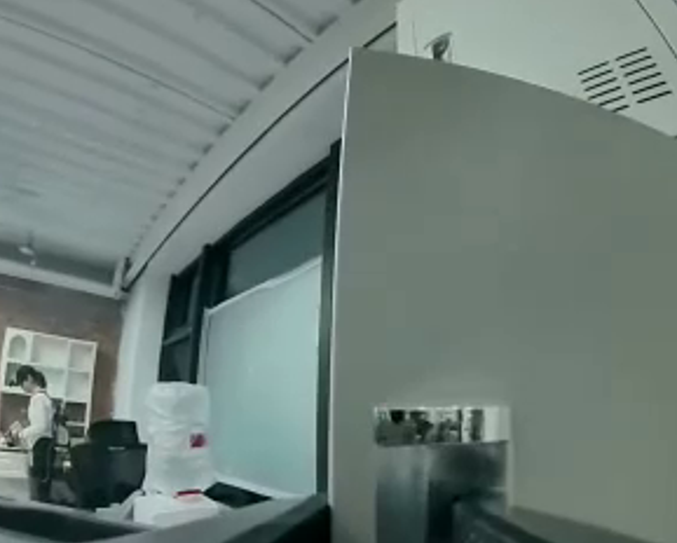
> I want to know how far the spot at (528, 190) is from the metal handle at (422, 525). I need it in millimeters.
Around 114 millimeters, point to point.
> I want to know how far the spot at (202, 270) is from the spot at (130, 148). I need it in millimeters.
Around 1122 millimeters, point to point.
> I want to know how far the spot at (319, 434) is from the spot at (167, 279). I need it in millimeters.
Around 3038 millimeters, point to point.
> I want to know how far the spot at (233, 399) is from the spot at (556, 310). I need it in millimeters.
Around 2372 millimeters, point to point.
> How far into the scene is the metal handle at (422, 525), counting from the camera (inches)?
3.2 inches or so.
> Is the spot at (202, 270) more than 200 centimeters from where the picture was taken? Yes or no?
Yes
